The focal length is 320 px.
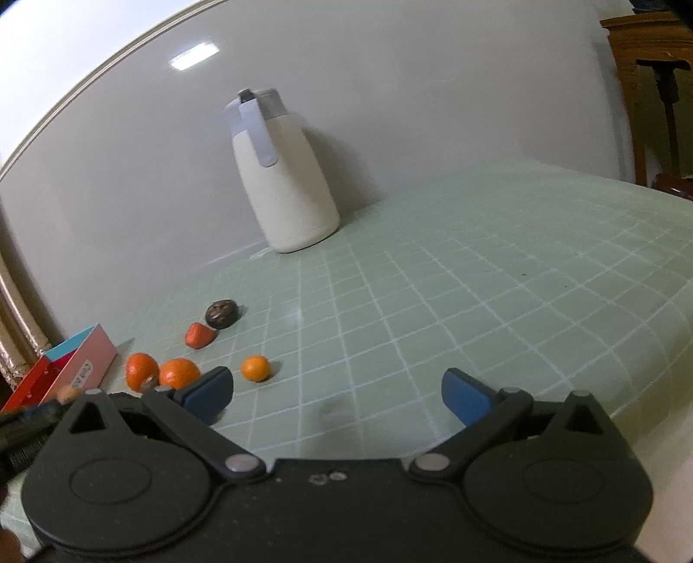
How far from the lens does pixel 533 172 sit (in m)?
0.449

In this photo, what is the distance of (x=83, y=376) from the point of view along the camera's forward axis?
0.317 m

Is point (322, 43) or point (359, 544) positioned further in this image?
point (322, 43)

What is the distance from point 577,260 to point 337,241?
1.078ft

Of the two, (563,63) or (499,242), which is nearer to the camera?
(499,242)

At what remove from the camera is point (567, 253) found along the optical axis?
22.6 centimetres

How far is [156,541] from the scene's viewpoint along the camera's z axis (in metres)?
0.032

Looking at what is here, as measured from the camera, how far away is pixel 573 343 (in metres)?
0.149

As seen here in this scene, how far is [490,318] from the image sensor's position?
204 mm

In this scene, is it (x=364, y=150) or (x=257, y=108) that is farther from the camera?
(x=364, y=150)

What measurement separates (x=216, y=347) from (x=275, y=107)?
1.153ft

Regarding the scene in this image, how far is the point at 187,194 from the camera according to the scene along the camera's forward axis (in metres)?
0.566

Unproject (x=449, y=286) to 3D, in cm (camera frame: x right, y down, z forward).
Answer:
(9.3, -0.6, 25.8)

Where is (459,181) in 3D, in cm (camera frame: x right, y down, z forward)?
(22.1, -20.5, 53.5)

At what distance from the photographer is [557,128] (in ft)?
1.770

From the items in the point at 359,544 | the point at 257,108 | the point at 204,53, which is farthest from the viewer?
the point at 204,53

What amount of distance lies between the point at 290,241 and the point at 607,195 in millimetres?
459

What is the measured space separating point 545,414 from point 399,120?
0.587 metres

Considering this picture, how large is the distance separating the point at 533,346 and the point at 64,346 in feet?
1.959

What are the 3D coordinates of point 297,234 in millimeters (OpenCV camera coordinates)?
(-62, -91, 481)

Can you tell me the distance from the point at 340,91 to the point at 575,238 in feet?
1.538

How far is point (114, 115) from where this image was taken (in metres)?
0.475

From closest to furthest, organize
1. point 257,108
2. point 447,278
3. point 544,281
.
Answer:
1. point 544,281
2. point 447,278
3. point 257,108
